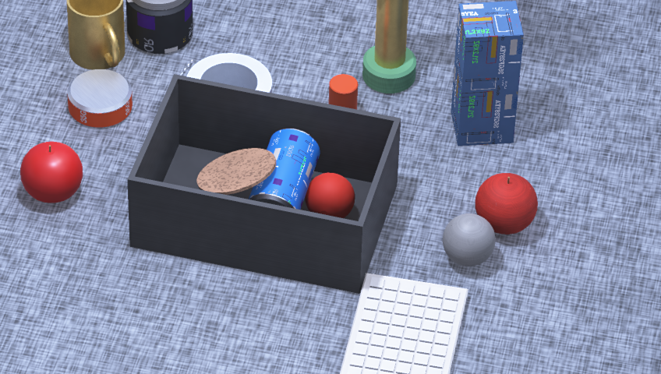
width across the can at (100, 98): 8 cm
